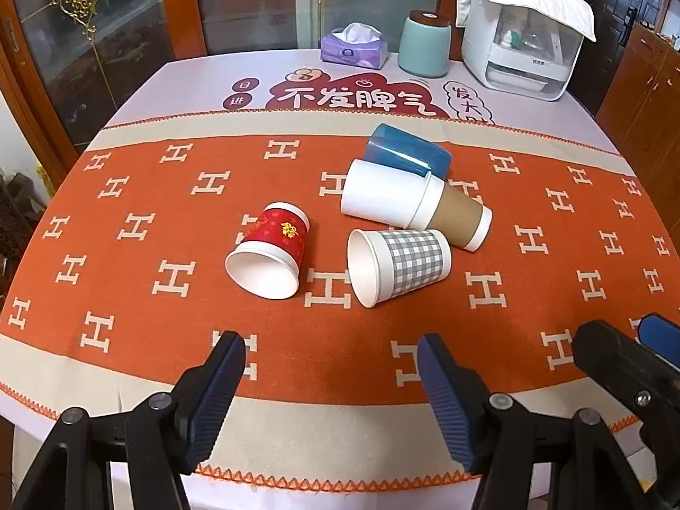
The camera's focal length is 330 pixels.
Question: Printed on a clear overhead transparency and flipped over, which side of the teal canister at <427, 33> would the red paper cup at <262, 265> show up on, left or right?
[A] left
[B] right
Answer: B

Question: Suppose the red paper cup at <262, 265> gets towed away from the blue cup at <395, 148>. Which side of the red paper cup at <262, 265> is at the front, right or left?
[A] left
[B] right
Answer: A

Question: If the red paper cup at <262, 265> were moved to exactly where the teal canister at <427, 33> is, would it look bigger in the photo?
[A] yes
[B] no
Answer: B

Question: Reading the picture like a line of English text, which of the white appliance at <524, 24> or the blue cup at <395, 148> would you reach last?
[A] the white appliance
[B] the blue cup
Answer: A

